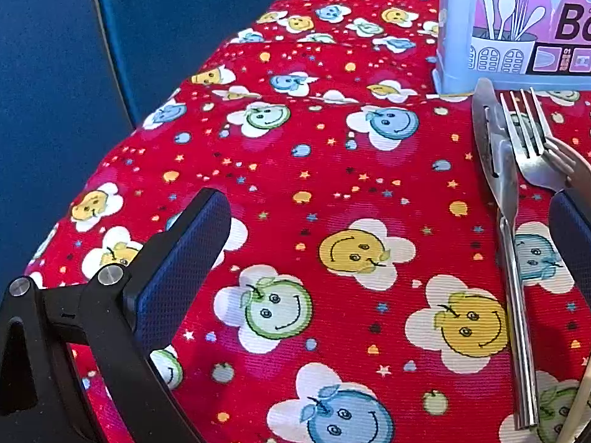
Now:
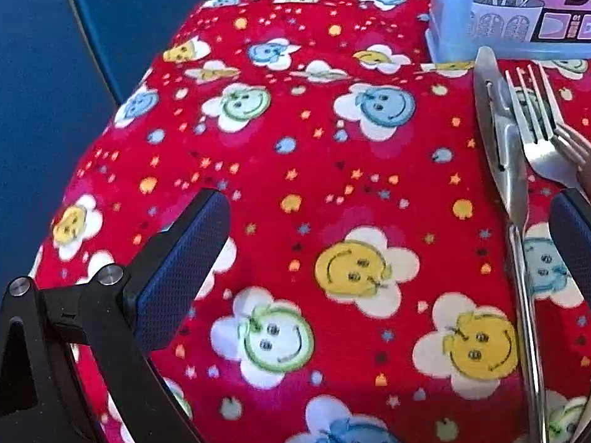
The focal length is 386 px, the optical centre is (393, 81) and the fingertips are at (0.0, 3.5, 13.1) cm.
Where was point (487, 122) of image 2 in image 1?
[483, 139]
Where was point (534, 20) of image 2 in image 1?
[528, 53]
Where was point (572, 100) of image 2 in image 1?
[563, 123]
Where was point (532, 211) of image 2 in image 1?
[522, 212]
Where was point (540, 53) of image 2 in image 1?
[535, 85]
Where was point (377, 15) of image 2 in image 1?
[389, 56]
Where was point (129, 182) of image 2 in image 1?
[153, 173]
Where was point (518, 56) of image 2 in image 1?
[514, 87]
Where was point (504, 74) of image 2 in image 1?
[500, 100]
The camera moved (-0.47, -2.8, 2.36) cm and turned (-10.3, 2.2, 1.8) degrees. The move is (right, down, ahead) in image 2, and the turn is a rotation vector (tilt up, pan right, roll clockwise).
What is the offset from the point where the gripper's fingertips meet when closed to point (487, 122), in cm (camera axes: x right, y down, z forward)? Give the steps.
Same point in image 1: (483, 139)
Lens distortion: small
Without the rotation = (483, 139) rotated by (10.3, -2.2, -1.8) degrees = (467, 66)
Shift in y = 66 − 122 = -56 px
Pixels from centre = 66 − 81 = -15 px
Depth = (focal length × move down − pixels from centre × move ahead) ÷ shift = (386 × (-2.8) − (-15) × 2.36) ÷ (-56) = (-1080.8 − (-35.4)) ÷ (-56) = -1045.4 ÷ (-56) = 18.7 cm
Right of the camera = (x − centre x) × depth ÷ focal length = (487 − 393) × 18.7 ÷ 386 = 4.6 cm
Down from the camera = (y − centre y) × depth ÷ focal length = (122 − 81) × 18.7 ÷ 386 = 2.0 cm
From the fingertips = (right, down, depth) − fingertips = (4.6, 2.0, 18.7) − (0.0, 3.5, 13.1) = (4.6, -1.5, 5.6) cm
Between the fingers? no
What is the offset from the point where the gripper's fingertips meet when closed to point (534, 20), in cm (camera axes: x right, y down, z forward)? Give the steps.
Same point in image 1: (528, 53)
Lens distortion: too large to triangulate
Depth by eye ≈ 21.6 cm
Right of the camera ≈ 8.4 cm
Down from the camera ≈ -3.6 cm
From the fingertips = (right, down, depth) − fingertips = (8.4, -3.6, 21.6) − (0.0, 3.5, 13.1) = (8.4, -7.1, 8.5) cm
Between the fingers? no
